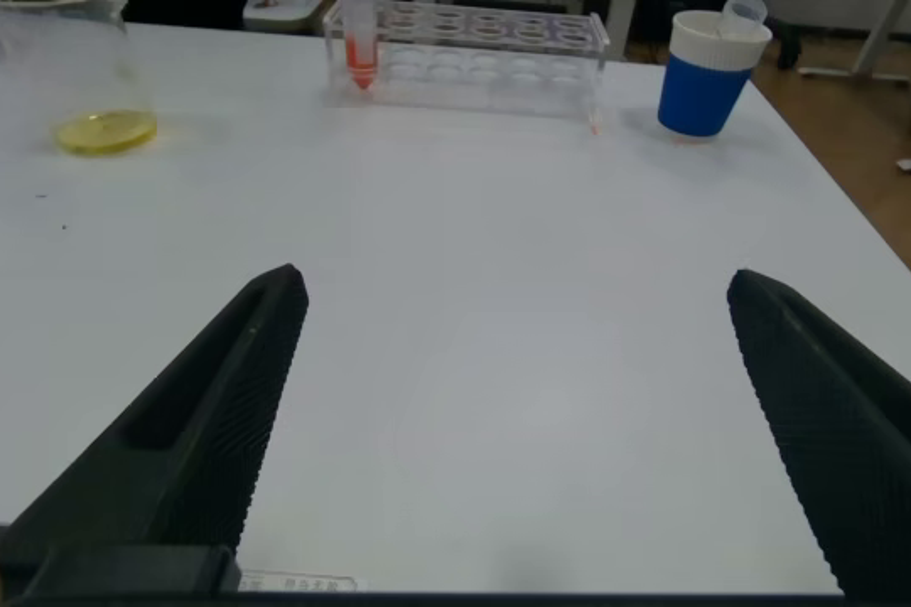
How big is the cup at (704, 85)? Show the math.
True size ≈ 8.4 cm
Opposite edges: (689, 136), (720, 36)
Size in pixels = √((720 - 689)² + (136 - 36)²) = 105 px
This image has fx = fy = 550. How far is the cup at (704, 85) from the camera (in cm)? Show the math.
Depth = focal length · true size / size in pixels = 550 · 8.4 / 105 = 44.0 cm
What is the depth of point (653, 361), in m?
0.30
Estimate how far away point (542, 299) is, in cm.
33.1
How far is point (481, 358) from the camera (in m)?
0.29
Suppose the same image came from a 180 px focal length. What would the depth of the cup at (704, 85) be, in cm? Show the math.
Depth = focal length · true size / size in pixels = 180 · 8.4 / 105 = 14.4 cm
